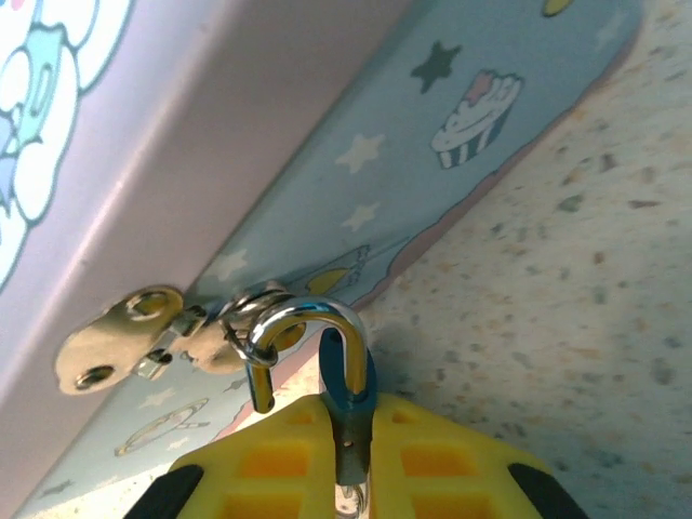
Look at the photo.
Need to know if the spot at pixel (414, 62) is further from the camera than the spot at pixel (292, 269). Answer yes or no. No.
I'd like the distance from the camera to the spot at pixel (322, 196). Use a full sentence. Looking through the camera, the spot at pixel (322, 196) is about 2.7 in away.
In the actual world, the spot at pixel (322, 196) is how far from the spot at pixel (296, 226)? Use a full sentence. The straight-line distance between the spot at pixel (322, 196) and the spot at pixel (296, 226) is 0.3 in.
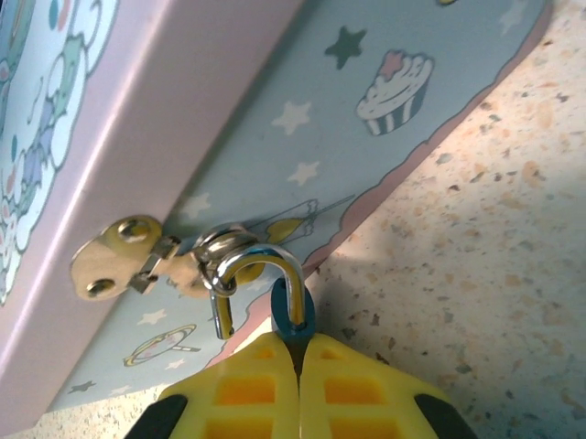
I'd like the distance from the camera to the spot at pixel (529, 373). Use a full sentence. Looking through the camera, the spot at pixel (529, 373) is about 2.9 in away.
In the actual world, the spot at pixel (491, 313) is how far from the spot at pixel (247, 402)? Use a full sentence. The straight-line distance between the spot at pixel (491, 313) and the spot at pixel (247, 402) is 2.2 in.
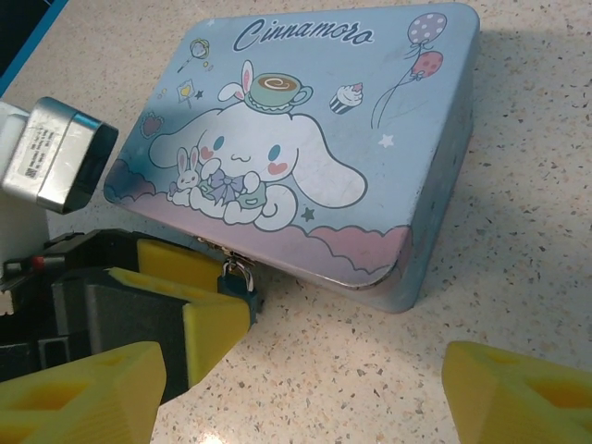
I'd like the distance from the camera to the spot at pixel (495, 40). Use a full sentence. Looking through the camera, the spot at pixel (495, 40) is about 8.8 in away.
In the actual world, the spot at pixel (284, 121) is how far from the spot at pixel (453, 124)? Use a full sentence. The straight-line distance between the spot at pixel (284, 121) and the spot at pixel (453, 124) is 2.9 in.
